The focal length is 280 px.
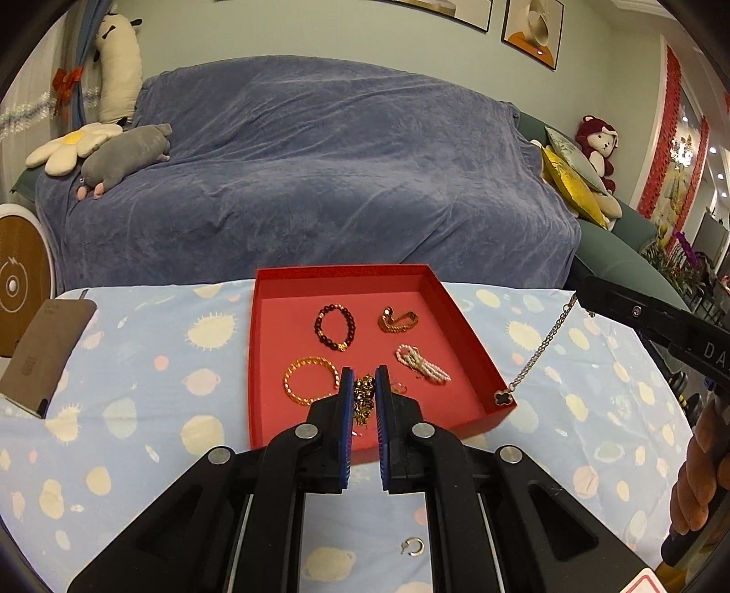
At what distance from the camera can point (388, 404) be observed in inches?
3.52

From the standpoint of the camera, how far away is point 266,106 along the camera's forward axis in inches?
35.07

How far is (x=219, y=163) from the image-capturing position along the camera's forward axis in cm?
83.9

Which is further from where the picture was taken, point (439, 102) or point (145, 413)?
point (439, 102)

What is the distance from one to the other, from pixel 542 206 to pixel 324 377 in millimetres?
1198

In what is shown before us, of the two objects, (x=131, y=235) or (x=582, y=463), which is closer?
(x=582, y=463)

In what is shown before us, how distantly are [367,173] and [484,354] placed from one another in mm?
766

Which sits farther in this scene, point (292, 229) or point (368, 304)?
point (292, 229)

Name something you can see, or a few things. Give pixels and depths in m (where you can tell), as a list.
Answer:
- gold bangle (309, 380)
- gold link bracelet (398, 322)
- bunched gold chain (365, 403)
- necklace chain (544, 344)
- dark bead bracelet (335, 328)
- spotted cloth (137, 364): 0.246 m

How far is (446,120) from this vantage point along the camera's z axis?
1.113m

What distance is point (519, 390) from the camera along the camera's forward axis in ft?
1.026

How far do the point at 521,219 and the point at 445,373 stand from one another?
87.7cm

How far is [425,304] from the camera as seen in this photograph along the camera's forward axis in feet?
1.343

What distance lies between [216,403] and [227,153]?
1.038 meters

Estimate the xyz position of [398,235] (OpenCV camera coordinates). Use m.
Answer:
(0.096, -0.214, 0.827)

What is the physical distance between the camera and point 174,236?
0.681 m

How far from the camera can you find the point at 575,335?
414 mm

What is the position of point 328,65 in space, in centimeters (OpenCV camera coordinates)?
(-18.0, -114.6, 97.4)
